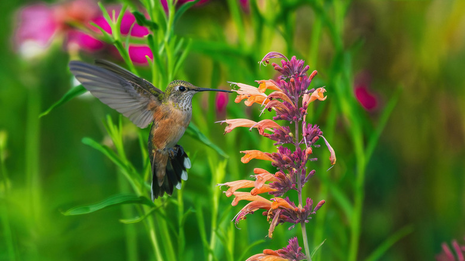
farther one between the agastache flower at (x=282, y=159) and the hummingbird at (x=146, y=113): the hummingbird
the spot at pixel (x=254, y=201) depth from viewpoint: 35.6 centimetres
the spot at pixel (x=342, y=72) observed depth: 48.8 centimetres
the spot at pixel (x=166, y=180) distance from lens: 40.8 centimetres
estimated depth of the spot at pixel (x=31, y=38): 61.4 centimetres
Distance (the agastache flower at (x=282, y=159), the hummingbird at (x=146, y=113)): 12.1 centimetres
